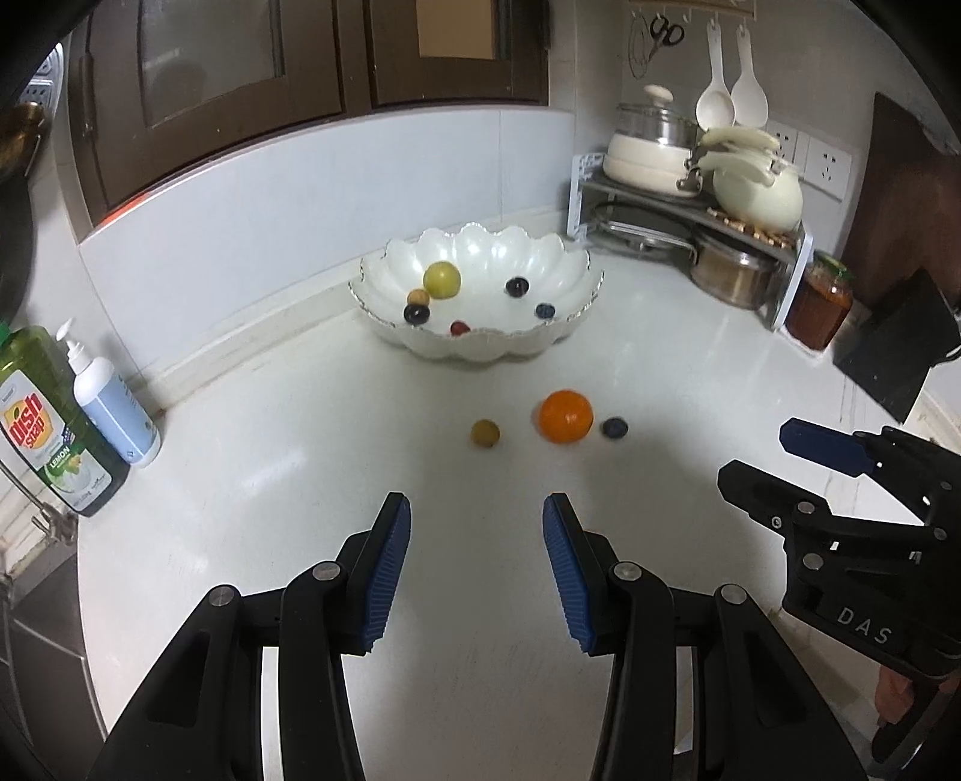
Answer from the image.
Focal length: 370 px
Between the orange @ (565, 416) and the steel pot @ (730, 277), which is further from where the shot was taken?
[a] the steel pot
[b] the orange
[a] the steel pot
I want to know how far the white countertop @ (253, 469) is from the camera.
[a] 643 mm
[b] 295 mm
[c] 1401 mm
[b] 295 mm
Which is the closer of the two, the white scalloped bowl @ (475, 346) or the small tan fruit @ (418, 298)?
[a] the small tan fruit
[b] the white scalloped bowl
[b] the white scalloped bowl
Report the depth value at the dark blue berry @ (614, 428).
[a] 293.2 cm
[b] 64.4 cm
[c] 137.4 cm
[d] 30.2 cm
[d] 30.2 cm
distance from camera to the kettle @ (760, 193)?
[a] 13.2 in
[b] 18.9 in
[a] 13.2 in
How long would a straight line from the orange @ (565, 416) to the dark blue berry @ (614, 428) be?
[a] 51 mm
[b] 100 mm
[a] 51 mm
